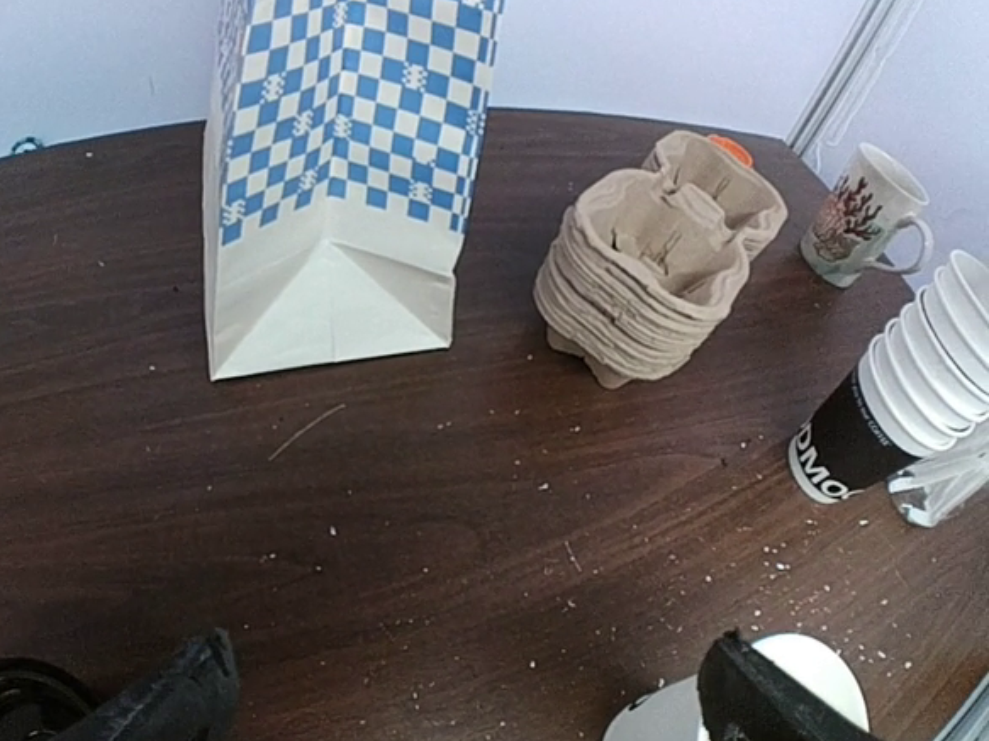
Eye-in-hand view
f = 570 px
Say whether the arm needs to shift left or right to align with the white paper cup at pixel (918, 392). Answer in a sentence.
With the gripper as reference, the white paper cup at pixel (918, 392) sits to the right.
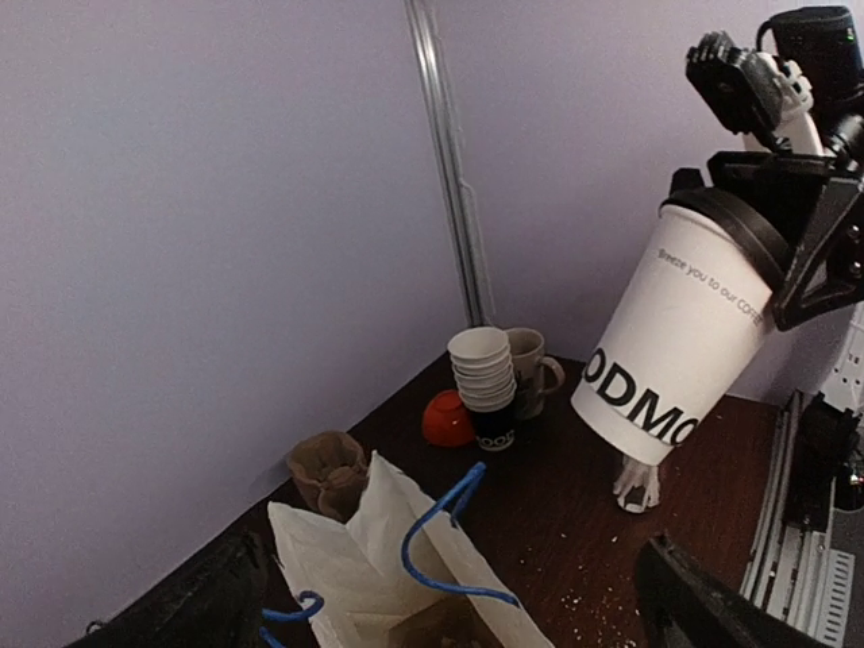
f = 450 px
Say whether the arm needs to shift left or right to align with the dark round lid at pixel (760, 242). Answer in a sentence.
With the gripper as reference, the dark round lid at pixel (760, 242) sits to the right.
